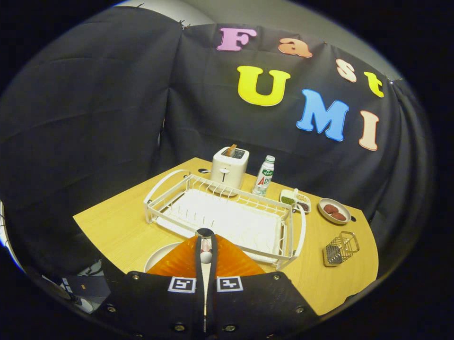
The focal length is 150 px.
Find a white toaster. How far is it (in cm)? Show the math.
Position in the image: (229, 165)
Edge pixels: (212, 162), (245, 170)
Span in the image = sqrt((245 - 212)^2 + (170 - 162)^2) = 34 px
Physical span ≈ 12.5 cm
Depth = focal length * physical span / span in the image = 150 * 12.5 / 34 = 55.1 cm
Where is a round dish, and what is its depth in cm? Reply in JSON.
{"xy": [326, 201], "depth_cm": 62.9}
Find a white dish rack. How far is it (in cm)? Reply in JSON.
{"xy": [250, 218], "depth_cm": 47.8}
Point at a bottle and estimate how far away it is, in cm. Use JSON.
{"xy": [265, 174], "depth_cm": 57.4}
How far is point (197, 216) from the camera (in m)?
0.472
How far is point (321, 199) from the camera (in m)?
0.630
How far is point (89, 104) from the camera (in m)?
0.489
